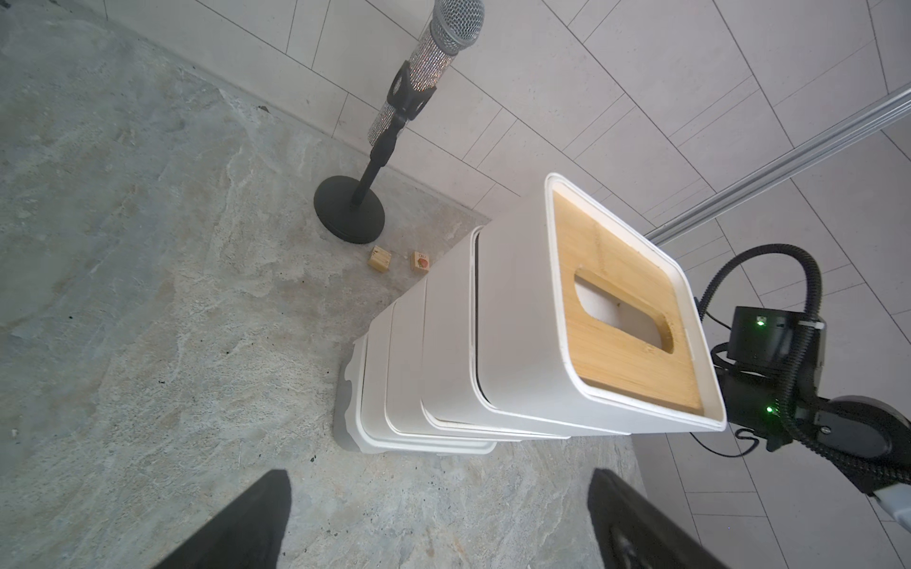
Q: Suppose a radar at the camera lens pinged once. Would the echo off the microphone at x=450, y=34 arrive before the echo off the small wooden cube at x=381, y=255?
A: yes
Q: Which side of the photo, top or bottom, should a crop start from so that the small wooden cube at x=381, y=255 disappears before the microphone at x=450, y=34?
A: bottom
